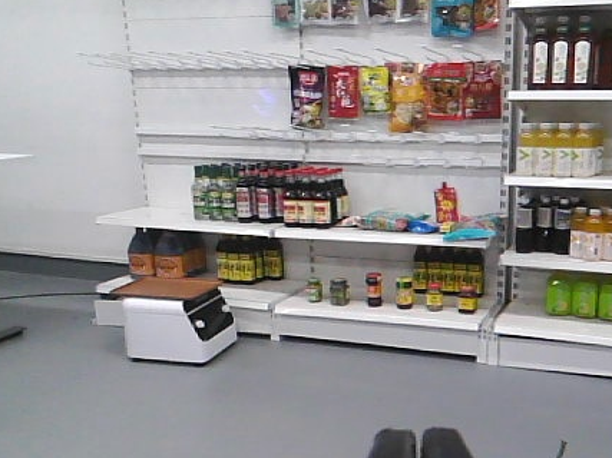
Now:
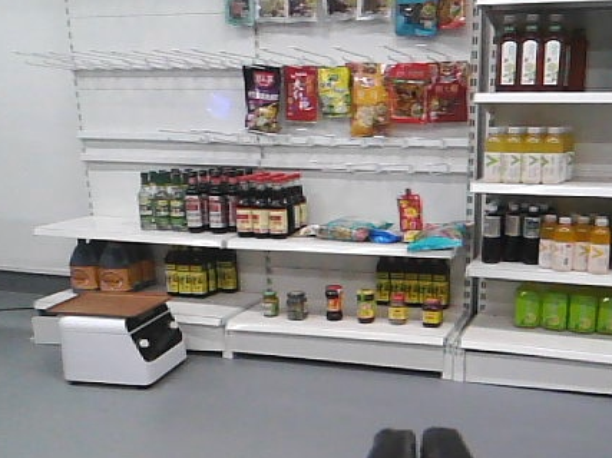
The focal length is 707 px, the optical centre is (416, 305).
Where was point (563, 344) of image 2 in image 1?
[594, 330]
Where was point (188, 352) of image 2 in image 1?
[239, 334]
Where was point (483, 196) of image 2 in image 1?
[516, 189]
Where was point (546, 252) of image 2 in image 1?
[577, 243]
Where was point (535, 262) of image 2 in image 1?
[566, 252]
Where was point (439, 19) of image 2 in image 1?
[474, 21]
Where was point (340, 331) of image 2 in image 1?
[380, 316]
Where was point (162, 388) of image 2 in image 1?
[216, 366]
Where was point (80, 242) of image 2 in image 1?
[138, 231]
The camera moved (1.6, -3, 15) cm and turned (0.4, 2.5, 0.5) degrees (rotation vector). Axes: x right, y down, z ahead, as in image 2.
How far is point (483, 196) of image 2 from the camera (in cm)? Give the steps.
Same point in image 1: (516, 189)
Lens distortion: small
Corrected for the turn = (516, 189) rotated by (-0.4, -2.5, -0.5) degrees = (484, 194)
Parallax in y = 194 - 196 = -2 px, too small to triangulate
Estimated depth ~ 268.3 cm
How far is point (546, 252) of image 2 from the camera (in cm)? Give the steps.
Same point in image 1: (577, 243)
Lens distortion: small
Corrected for the turn = (577, 243) rotated by (-0.4, -2.5, -0.5) degrees = (544, 247)
Parallax in y = 247 - 252 = -5 px, too small to triangulate
Estimated depth ~ 248.4 cm
